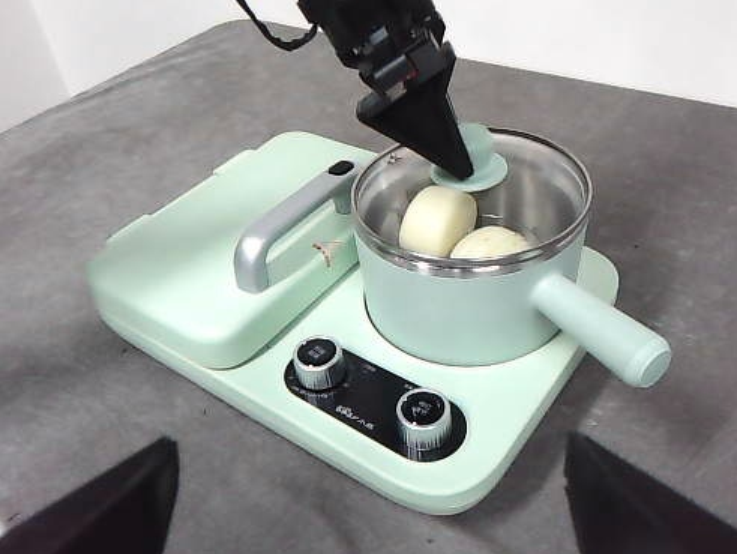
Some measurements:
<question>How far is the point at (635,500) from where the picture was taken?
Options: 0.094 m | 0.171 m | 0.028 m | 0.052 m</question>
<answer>0.094 m</answer>
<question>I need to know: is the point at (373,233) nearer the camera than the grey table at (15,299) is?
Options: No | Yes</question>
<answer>Yes</answer>
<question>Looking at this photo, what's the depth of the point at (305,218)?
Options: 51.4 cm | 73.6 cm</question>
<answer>51.4 cm</answer>
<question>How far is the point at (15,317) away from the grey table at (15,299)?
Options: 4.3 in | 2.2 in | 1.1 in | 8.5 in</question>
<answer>1.1 in</answer>
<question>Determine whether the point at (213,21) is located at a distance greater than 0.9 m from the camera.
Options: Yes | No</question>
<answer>Yes</answer>
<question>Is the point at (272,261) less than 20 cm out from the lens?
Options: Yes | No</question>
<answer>No</answer>
